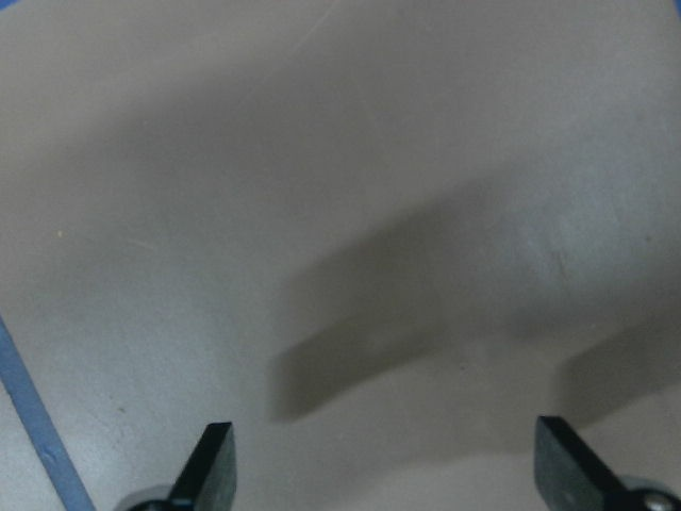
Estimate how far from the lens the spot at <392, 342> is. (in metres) roughly 0.156 m
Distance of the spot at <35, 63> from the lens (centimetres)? roughly 15.6 cm
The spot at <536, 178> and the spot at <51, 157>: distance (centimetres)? roughly 15.3 cm
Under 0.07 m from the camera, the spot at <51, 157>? no
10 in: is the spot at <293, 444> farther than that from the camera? no
